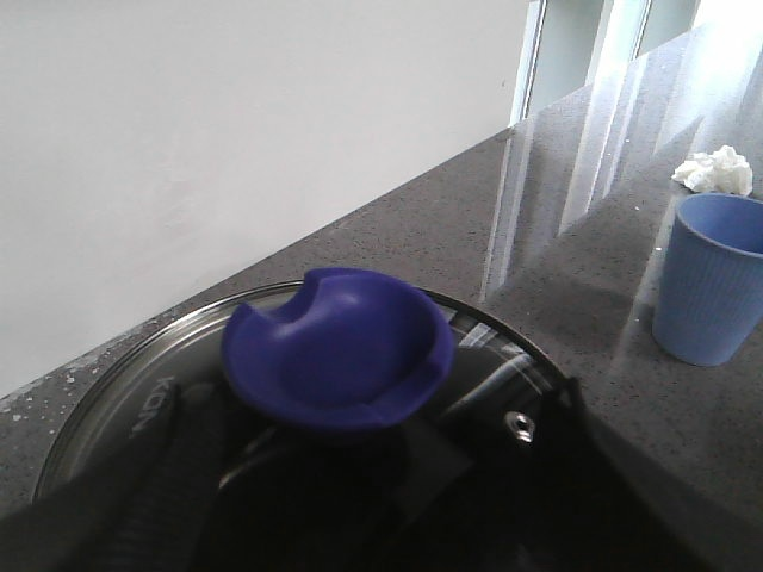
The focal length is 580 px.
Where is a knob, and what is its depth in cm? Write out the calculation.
Position in the image: (340, 352)
Endpoints: (222, 351), (453, 351)
Apparent span = 453 - 222 = 231 px
Actual span ~ 6.3 cm
Depth = focal length * actual span / apparent span = 580 * 6.3 / 231 = 15.8 cm
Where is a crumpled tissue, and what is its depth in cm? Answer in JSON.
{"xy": [717, 173], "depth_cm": 62.1}
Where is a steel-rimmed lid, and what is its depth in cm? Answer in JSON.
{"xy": [119, 381], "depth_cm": 21.6}
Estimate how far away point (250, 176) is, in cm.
47.0
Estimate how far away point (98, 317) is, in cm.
42.0
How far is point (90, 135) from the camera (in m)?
0.36
